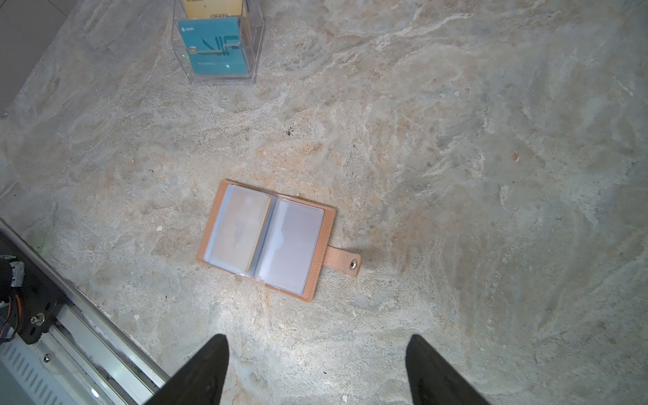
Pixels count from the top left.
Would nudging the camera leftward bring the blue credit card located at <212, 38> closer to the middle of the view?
yes
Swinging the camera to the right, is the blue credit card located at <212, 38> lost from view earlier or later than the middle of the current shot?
earlier
